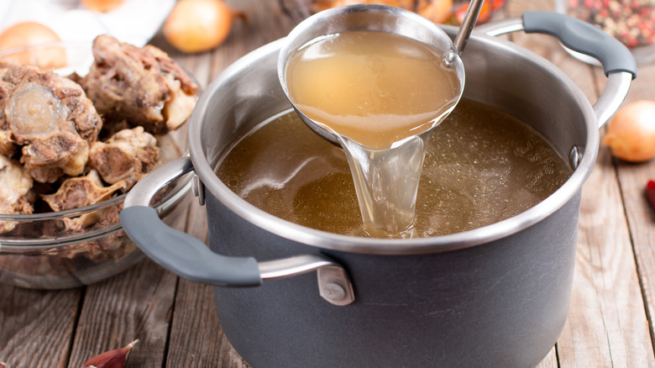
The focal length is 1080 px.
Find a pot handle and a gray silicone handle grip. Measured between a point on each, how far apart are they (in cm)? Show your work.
Pot handle: at (207, 260), depth ≈ 53.4 cm
Gray silicone handle grip: at (186, 251), depth ≈ 54.0 cm
Difference in the image plane ≈ 1.2 cm
Depth difference = 54.0 - 53.4 = 0.6 cm
Distance = √(difference in the image plane² + depth difference²) = √(1.2² + 0.6²) = 1.3 cm
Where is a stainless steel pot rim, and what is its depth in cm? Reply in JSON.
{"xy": [390, 244], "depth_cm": 53.8}
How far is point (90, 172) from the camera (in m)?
0.69
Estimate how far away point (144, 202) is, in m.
0.57
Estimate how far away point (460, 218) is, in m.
0.64
